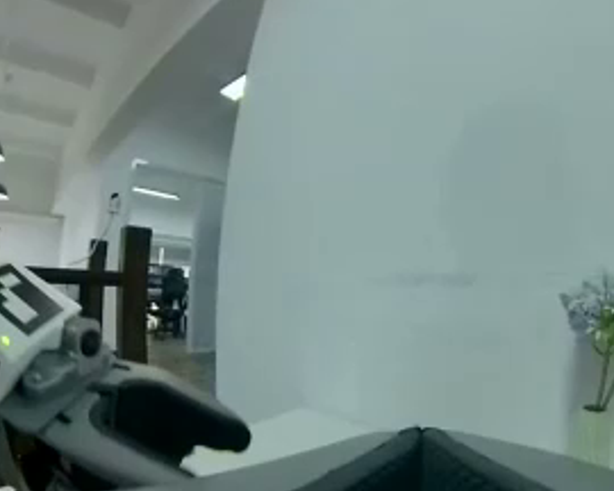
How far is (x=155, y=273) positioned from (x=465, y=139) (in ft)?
16.20

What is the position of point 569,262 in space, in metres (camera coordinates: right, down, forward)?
(0.340, 0.020, 0.361)

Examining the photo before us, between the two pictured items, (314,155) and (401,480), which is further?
(314,155)

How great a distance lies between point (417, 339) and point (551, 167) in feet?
1.13

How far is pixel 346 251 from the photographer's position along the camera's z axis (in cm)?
66.9

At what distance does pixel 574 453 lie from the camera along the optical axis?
0.898 feet

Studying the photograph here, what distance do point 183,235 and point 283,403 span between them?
4350 millimetres

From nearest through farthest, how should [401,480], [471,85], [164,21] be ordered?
1. [401,480]
2. [471,85]
3. [164,21]

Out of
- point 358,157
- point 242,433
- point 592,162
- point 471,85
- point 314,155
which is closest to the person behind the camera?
point 242,433

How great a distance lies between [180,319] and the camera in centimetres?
484.3

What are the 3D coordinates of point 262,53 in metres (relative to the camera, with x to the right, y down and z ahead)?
(-0.168, -0.607, 1.072)

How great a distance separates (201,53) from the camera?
5.796 ft

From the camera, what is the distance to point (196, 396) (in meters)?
0.24

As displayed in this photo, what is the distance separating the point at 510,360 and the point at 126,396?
448 mm

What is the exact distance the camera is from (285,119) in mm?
897

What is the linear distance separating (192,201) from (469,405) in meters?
4.76

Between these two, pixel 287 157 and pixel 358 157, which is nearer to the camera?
pixel 358 157

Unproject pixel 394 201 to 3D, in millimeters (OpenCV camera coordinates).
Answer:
(152, -81, 597)

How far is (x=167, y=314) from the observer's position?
15.724 ft

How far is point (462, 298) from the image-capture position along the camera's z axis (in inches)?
18.70

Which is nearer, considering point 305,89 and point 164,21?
point 305,89

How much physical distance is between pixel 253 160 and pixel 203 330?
4183 millimetres

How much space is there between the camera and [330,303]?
0.68m
